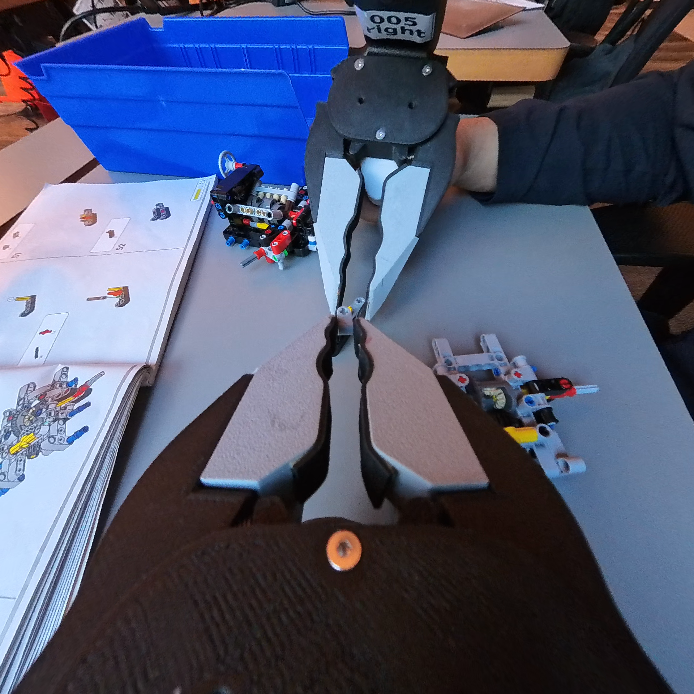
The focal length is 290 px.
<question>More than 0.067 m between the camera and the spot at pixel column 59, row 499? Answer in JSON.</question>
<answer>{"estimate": true}</answer>
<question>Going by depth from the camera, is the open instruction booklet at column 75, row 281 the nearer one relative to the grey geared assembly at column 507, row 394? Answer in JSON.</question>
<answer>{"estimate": false}</answer>
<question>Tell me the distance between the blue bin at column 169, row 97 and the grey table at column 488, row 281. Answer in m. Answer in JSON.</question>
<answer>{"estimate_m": 0.339}</answer>
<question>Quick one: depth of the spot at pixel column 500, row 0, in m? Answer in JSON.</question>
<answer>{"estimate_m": 0.501}</answer>
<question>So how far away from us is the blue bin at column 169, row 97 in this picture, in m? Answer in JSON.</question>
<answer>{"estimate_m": 0.275}</answer>
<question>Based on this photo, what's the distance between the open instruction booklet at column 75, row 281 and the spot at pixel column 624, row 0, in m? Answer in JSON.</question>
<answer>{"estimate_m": 2.754}</answer>
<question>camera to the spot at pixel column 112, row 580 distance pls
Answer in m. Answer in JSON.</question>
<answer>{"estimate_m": 0.049}</answer>
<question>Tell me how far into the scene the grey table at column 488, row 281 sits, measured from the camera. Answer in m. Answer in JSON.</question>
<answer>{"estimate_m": 0.239}</answer>
